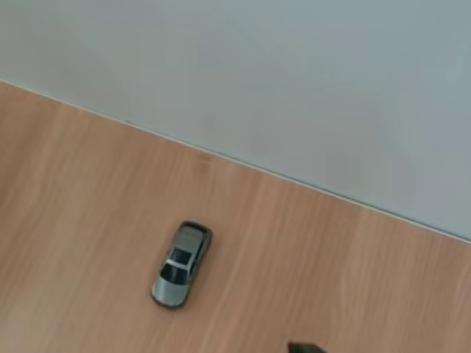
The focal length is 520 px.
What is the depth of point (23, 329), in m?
0.379
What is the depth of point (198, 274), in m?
0.390
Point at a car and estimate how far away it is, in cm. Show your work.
Position in the image: (190, 244)
Endpoints: (164, 305), (199, 223)
Apparent size = sqrt((199 - 164)**2 + (305 - 223)**2) = 89 px
Actual size ~ 6.4 cm
Depth = focal length * actual size / apparent size = 520 * 6.4 / 89 = 37.4 cm
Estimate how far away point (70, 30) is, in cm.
33.4
